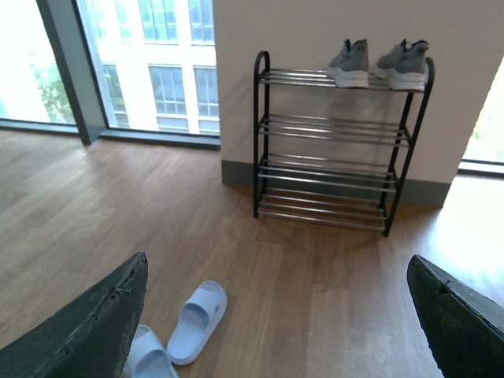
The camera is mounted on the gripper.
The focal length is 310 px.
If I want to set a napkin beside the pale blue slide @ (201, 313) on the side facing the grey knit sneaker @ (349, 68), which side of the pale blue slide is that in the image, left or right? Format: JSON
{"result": "right"}
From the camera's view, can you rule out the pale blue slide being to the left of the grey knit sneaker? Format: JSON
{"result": "no"}
